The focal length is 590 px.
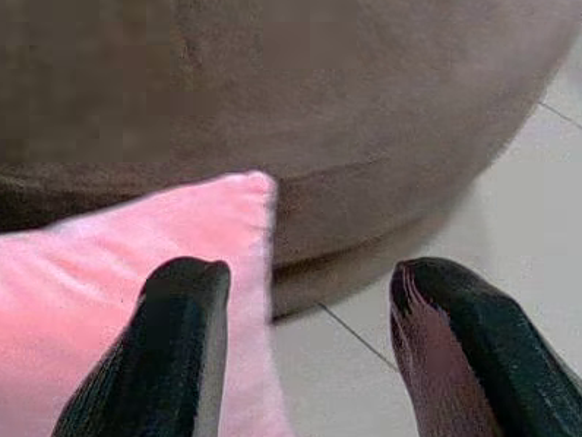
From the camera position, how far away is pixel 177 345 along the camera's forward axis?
0.224ft

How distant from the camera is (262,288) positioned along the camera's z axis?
0.385m

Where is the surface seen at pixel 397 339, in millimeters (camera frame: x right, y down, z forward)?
(18, 21, 103)

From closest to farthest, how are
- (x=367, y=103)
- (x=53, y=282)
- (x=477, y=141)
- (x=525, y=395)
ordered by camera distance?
1. (x=525, y=395)
2. (x=53, y=282)
3. (x=367, y=103)
4. (x=477, y=141)

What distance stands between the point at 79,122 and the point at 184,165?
72mm

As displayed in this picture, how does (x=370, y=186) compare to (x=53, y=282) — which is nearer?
(x=53, y=282)

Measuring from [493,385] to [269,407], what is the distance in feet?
1.402

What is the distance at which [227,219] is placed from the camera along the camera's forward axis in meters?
0.351

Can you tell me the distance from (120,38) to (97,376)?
361mm

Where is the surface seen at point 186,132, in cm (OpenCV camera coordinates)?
(-6.9, -5.6, 38.1)

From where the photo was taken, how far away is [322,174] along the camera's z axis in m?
0.423

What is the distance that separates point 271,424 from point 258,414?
0.032 metres

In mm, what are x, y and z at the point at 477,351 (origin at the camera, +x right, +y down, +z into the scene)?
(22, 15, 69)

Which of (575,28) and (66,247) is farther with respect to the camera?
(575,28)

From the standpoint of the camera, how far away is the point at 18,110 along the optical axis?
0.368 metres

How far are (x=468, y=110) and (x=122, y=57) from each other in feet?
0.862

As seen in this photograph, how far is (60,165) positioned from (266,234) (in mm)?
138

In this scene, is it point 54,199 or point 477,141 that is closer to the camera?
point 54,199

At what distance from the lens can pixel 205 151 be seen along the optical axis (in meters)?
0.383

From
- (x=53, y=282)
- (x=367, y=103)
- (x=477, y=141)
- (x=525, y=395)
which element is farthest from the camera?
(x=477, y=141)

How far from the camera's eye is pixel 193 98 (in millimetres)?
385

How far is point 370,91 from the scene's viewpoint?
419 millimetres

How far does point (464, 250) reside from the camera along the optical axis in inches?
31.74
